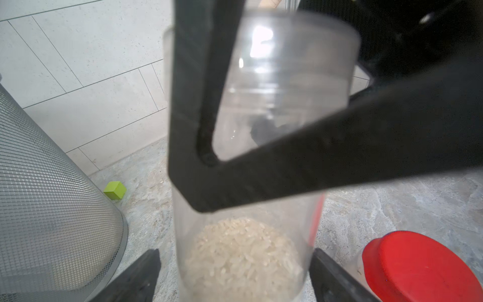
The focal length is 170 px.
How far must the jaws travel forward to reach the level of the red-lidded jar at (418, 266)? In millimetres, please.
27 millimetres forward.

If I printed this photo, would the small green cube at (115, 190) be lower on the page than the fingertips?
No.

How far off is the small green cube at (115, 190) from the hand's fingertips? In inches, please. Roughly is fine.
16 inches away.

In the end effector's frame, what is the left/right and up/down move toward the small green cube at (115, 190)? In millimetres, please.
It's 279 millimetres to the left and 152 millimetres down.

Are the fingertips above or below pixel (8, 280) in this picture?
The fingertips appear above pixel (8, 280) in the picture.

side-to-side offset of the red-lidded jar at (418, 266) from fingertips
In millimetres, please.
It's 158 millimetres to the right.

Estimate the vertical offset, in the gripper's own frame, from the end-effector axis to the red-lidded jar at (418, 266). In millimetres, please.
The up/down move of the end effector in its own frame that lines it up with the red-lidded jar at (418, 266) is 55 millimetres down.

